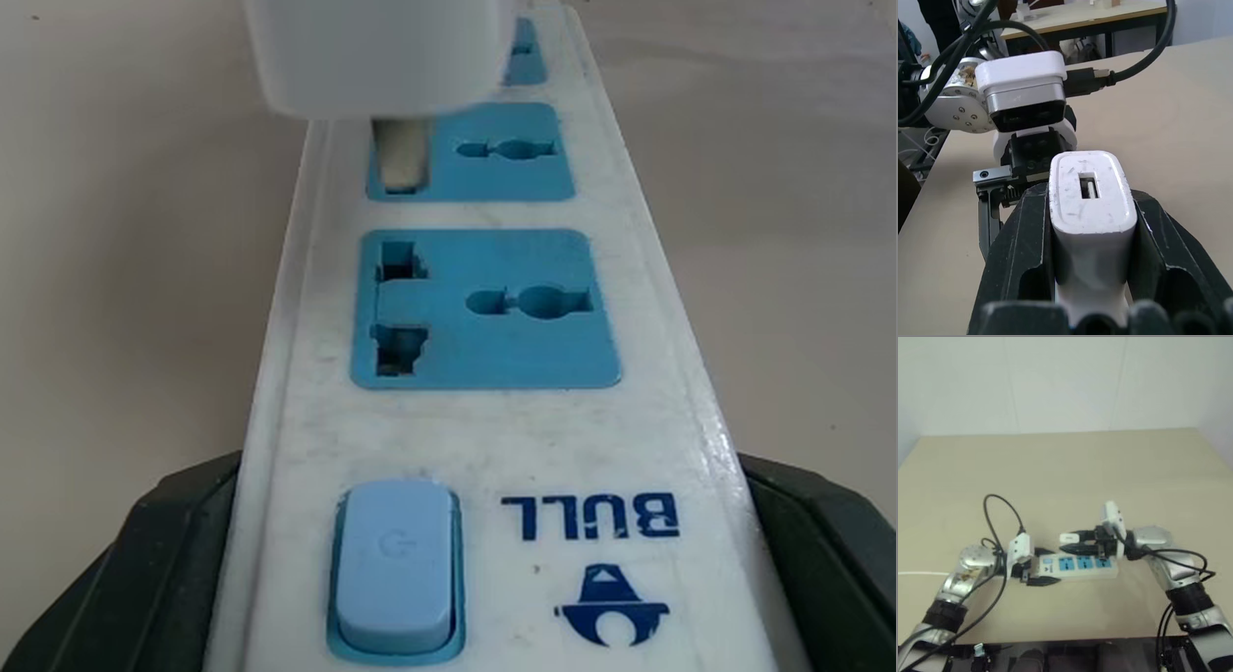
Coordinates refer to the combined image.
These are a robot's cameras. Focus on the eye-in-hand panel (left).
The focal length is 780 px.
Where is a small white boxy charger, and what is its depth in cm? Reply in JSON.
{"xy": [377, 22], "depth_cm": 5.9}
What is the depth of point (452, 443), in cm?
8.5
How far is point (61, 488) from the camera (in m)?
0.12
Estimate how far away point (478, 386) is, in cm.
9.1
